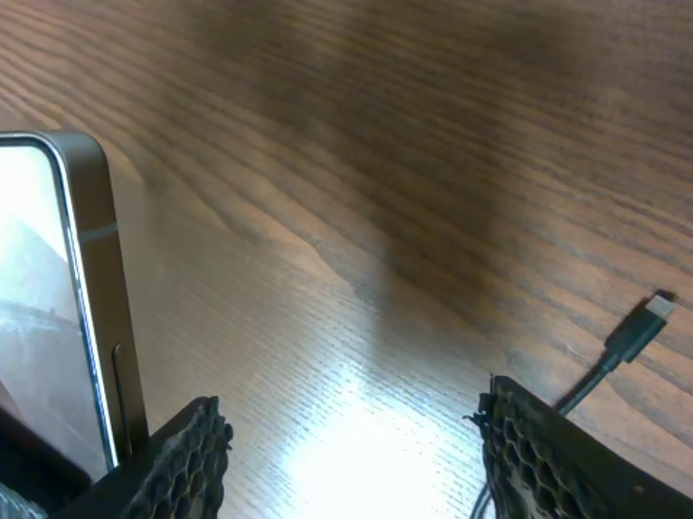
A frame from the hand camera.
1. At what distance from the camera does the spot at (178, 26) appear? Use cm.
Close to 28.9 cm.
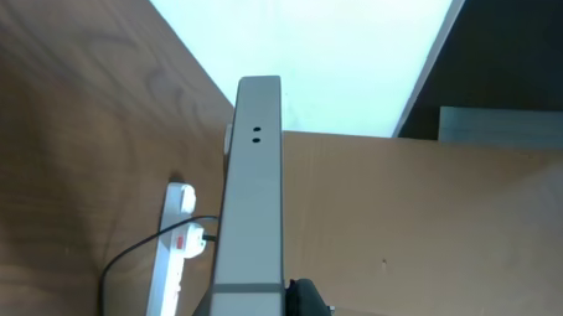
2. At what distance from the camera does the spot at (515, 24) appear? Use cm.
Close to 72.3 cm.
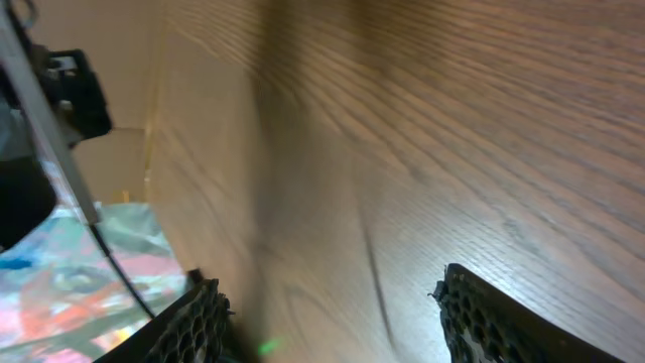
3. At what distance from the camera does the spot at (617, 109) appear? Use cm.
Close to 17.6 cm.
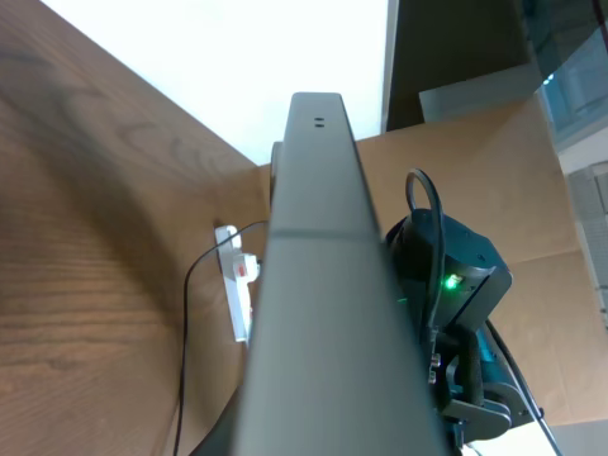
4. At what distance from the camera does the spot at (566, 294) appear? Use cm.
Close to 100.5 cm.
